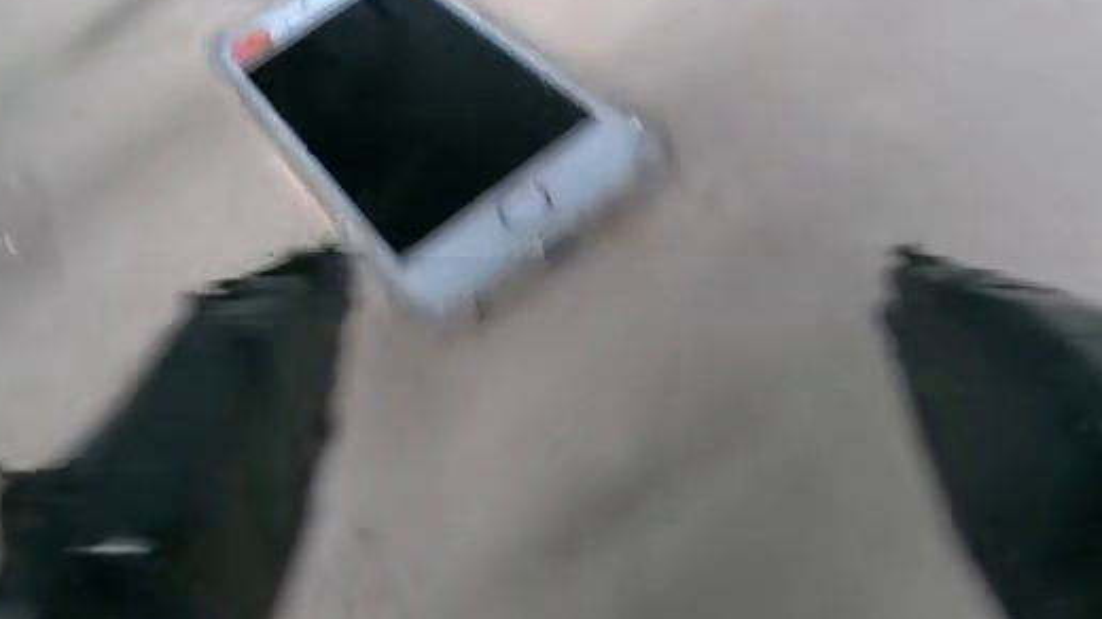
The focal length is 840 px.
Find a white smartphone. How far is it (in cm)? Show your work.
Pixel: (448, 147)
Opposite edges: (316, 198), (521, 41)
Size in the image = sqrt((521 - 316)^2 + (198 - 41)^2) = 258 px
Real size: about 5.7 cm
Depth = focal length * real size / size in the image = 840 * 5.7 / 258 = 18.6 cm
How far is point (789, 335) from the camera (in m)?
0.122
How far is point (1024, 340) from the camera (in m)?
0.072
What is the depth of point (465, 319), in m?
0.144
